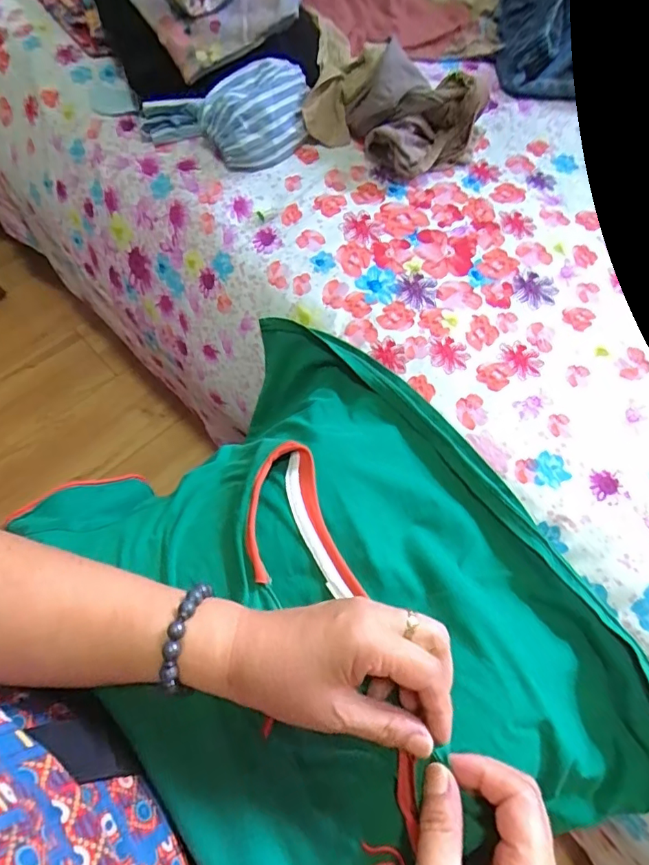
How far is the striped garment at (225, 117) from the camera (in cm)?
52.7
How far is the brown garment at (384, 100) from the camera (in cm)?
52.0
